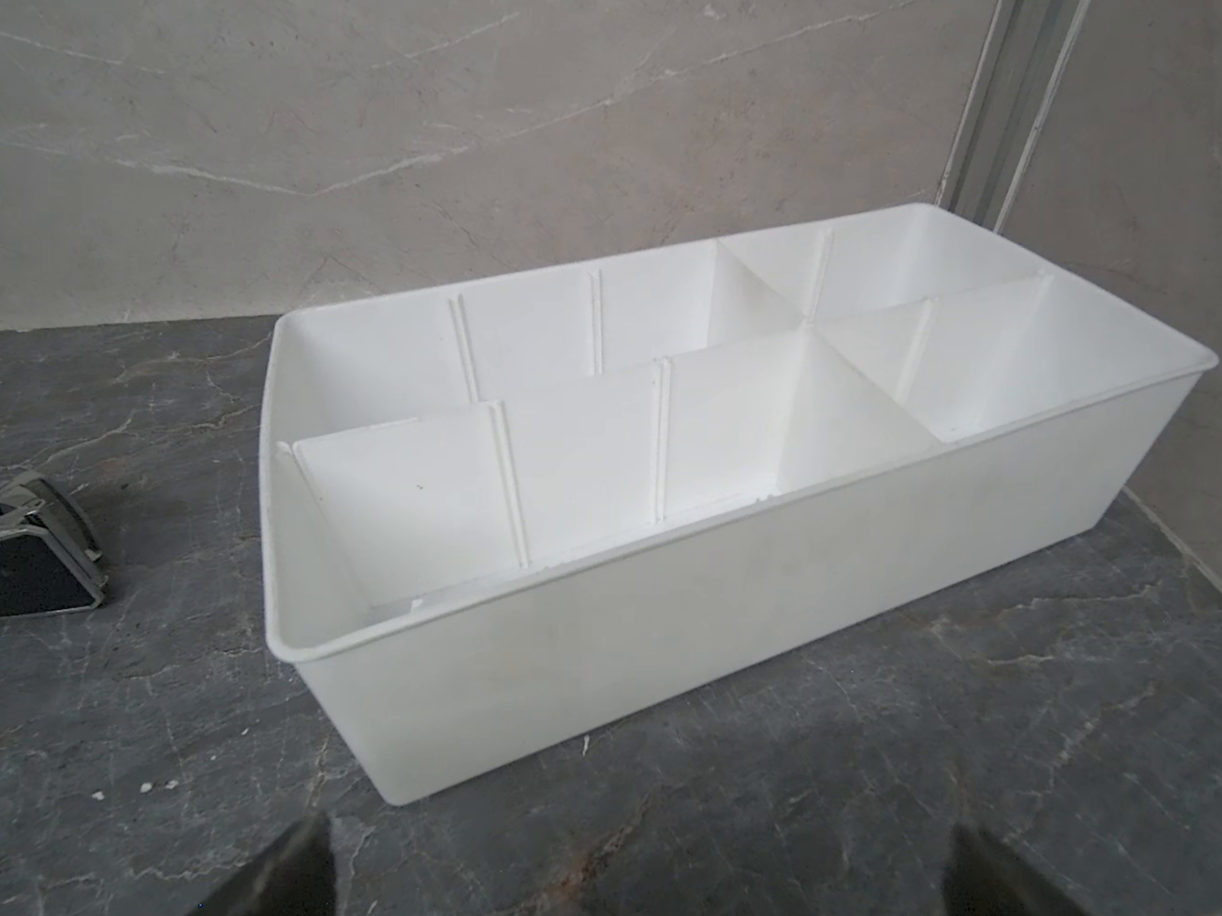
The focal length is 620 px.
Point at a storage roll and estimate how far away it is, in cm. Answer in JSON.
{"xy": [750, 633], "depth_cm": 20.8}
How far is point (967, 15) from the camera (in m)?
0.395
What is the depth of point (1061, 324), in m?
0.277
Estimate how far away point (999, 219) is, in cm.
44.5
